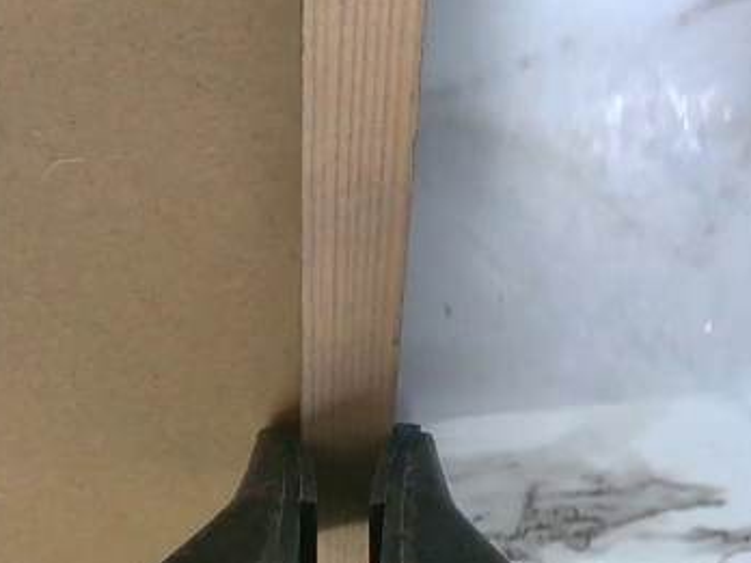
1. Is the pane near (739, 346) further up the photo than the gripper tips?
yes
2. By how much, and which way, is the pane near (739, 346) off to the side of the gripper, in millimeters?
right by 67 mm
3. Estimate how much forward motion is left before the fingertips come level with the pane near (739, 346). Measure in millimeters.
approx. 14 mm
